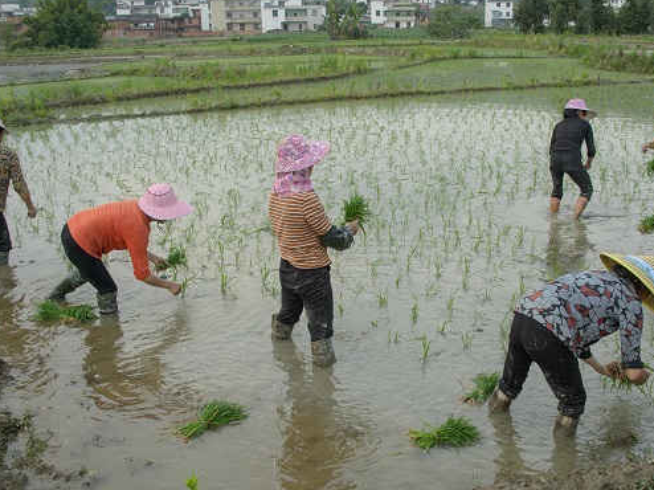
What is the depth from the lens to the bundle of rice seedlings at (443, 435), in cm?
360.7
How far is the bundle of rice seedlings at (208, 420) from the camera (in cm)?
381.1
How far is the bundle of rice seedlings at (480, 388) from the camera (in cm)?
402.7
